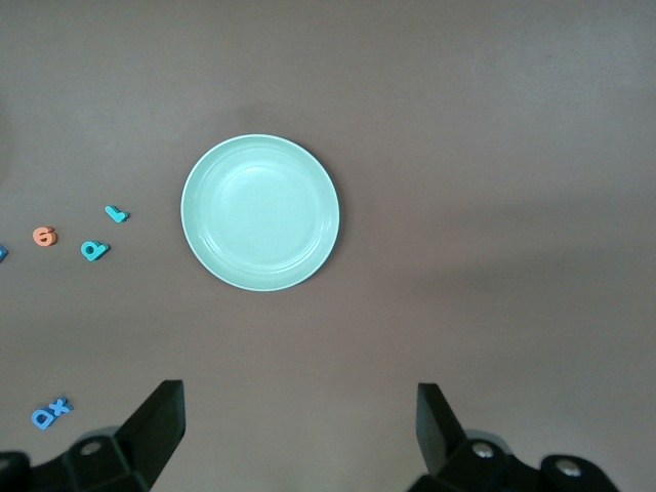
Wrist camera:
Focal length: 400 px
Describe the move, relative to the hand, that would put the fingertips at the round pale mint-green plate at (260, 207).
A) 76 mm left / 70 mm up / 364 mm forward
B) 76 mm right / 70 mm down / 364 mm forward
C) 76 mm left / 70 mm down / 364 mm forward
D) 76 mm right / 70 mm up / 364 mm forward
A
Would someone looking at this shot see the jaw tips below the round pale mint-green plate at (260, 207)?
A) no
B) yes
B
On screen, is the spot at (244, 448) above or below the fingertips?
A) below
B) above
A
